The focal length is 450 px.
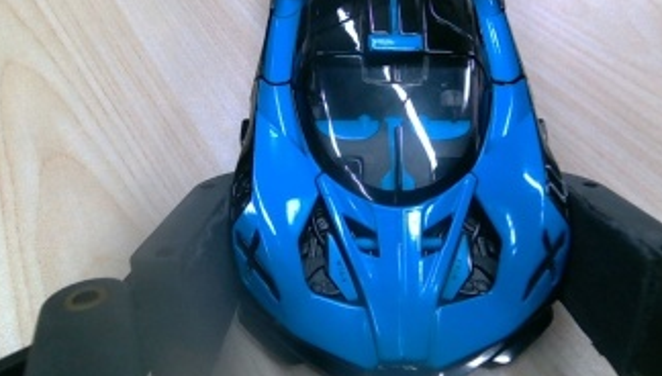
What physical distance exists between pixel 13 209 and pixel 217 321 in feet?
0.255

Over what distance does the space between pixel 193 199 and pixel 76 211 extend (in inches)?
2.11

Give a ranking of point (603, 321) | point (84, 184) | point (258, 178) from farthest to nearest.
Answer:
point (84, 184)
point (258, 178)
point (603, 321)

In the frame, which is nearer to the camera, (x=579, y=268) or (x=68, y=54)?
(x=579, y=268)

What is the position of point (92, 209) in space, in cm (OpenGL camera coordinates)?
(-6.1, -0.5, -11.7)

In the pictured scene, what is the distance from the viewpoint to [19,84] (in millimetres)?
140

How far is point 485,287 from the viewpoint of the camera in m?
0.082

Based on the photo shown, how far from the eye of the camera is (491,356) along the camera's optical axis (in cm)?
8.0

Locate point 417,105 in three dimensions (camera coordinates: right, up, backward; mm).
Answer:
(18, 18, -93)

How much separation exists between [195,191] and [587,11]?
138 mm

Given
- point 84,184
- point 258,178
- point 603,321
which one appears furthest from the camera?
point 84,184

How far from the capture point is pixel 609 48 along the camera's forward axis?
13.3cm

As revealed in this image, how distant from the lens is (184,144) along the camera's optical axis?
0.410 feet

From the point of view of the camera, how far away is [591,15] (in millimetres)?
140

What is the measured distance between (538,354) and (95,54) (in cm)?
15.2

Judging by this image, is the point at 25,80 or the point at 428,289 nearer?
the point at 428,289

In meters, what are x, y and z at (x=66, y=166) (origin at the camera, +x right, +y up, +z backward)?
(-0.072, 0.006, -0.124)

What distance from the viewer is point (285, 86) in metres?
0.102

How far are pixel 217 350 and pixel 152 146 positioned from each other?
0.227ft

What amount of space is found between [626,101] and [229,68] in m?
0.118

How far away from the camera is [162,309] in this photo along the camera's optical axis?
0.063 meters

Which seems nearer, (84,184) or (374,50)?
(374,50)

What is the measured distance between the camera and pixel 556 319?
0.095m
